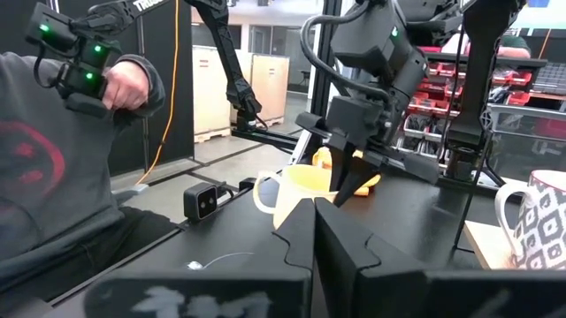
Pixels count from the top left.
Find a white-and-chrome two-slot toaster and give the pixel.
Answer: not in view
